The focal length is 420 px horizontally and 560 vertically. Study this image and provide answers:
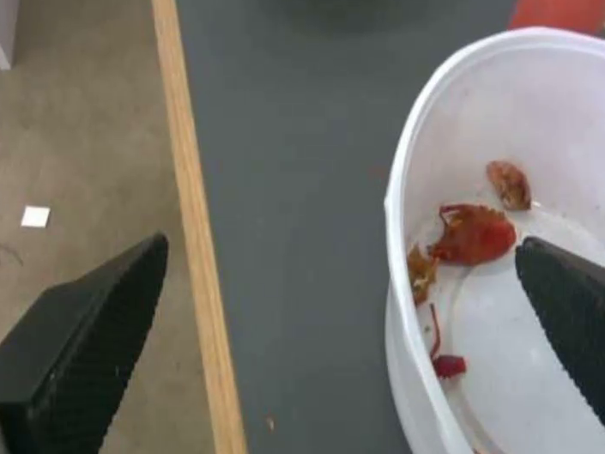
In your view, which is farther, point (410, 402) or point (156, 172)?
point (156, 172)

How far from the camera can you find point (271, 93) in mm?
322

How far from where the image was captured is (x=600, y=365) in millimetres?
88

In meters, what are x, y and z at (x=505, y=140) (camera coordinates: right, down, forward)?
(0.135, -0.043, 0.275)

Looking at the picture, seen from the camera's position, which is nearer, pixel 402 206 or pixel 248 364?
pixel 402 206

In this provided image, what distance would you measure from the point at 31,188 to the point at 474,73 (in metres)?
1.253

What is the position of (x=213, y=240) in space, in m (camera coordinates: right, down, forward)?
(-0.057, 0.007, 0.268)

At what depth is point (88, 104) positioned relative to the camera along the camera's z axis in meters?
1.297

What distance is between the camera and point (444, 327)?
25.9 centimetres

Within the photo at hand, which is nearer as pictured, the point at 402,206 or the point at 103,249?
the point at 402,206

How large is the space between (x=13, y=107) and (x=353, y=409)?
1.396 meters

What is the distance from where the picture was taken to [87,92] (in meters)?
1.314

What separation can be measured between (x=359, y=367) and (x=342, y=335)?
0.018 metres

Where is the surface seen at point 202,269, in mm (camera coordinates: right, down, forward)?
(-63, 20, 262)

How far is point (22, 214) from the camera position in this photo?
112.2 centimetres

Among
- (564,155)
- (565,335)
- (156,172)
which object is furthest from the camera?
(156,172)

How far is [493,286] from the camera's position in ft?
0.897

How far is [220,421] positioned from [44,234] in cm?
109.0

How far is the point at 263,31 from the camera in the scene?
348mm

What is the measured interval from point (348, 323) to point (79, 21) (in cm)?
151.7

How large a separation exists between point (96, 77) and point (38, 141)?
0.784ft

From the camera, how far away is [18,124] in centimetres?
123.2

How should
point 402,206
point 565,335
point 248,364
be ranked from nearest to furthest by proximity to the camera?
1. point 565,335
2. point 402,206
3. point 248,364
